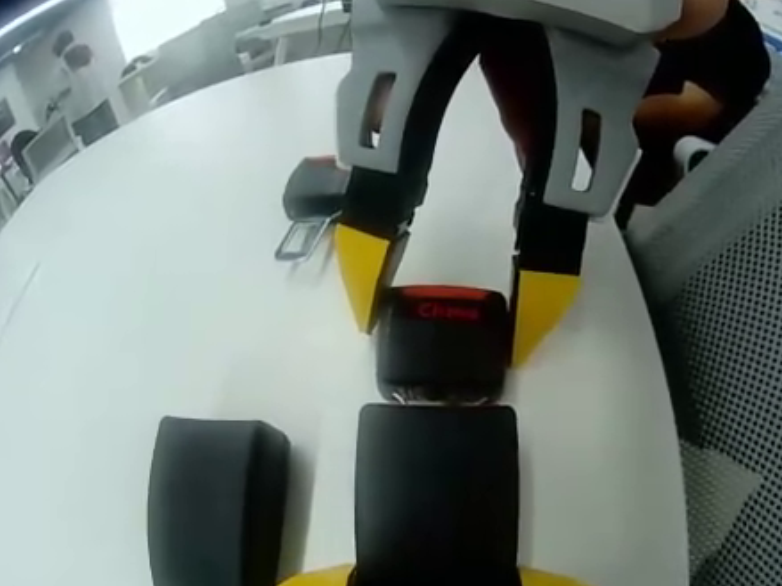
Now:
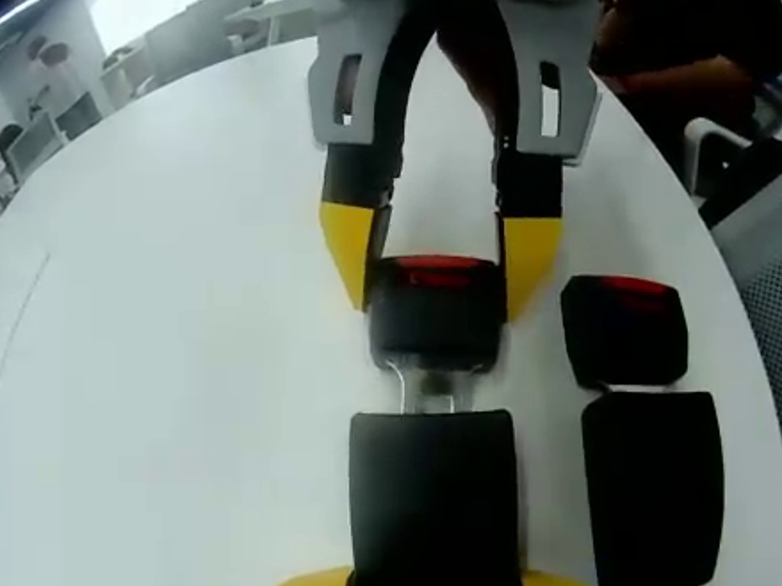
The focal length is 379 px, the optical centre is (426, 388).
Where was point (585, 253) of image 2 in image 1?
[441, 265]
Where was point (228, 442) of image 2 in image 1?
[115, 424]
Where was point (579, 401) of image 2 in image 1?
hidden
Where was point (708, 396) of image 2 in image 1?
[508, 412]
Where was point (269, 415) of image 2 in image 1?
[142, 405]
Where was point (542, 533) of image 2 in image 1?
[320, 536]
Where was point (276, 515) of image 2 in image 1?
[133, 484]
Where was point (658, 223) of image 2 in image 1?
hidden
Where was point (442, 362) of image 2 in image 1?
moved
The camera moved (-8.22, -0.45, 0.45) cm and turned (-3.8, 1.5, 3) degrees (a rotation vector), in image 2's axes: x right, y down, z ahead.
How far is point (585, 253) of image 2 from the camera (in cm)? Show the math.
Match in image 1: (441, 265)
Lens distortion: too large to triangulate
Depth by eye ≈ 17.5 cm
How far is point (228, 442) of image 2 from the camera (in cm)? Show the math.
Match in image 1: (115, 424)
Lens distortion: too large to triangulate
Depth by eye ≈ 13.9 cm
